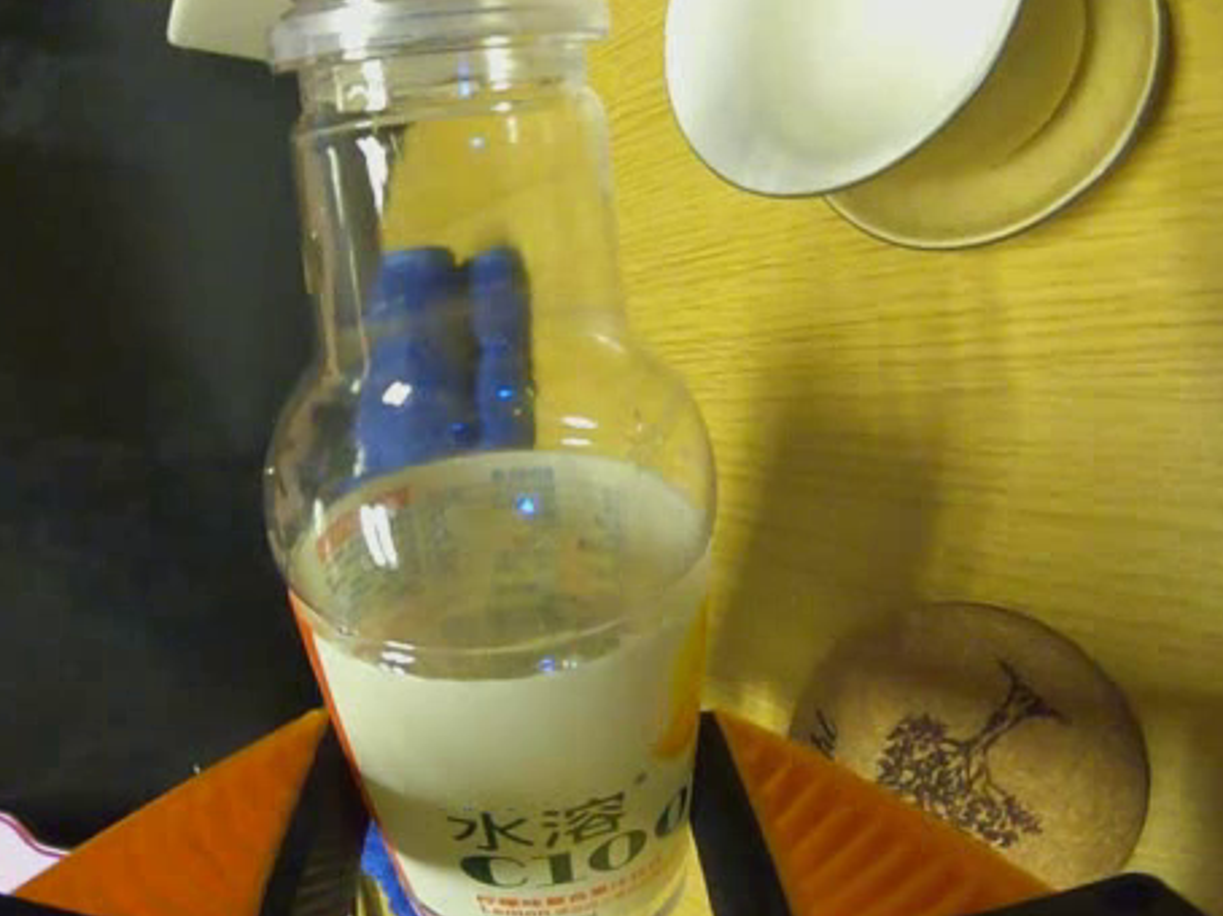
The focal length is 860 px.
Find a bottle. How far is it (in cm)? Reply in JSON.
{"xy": [491, 448], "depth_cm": 8.9}
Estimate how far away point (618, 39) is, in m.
0.295
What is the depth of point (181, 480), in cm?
45.4
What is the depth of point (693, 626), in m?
0.102
